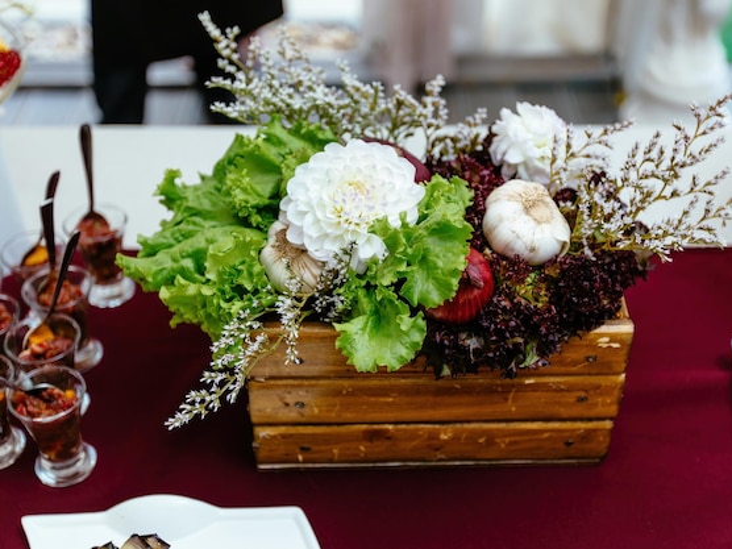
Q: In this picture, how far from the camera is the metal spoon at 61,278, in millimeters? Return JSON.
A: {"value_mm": 984}
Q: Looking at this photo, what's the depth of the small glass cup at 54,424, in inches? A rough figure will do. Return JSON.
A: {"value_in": 37}
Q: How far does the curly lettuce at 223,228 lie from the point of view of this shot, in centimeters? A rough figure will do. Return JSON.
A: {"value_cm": 96}
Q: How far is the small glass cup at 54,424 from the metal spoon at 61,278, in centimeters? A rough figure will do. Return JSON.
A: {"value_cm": 11}
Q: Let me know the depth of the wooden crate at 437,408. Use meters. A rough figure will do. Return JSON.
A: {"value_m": 0.95}
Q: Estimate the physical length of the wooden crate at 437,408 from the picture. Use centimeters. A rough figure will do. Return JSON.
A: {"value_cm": 24}
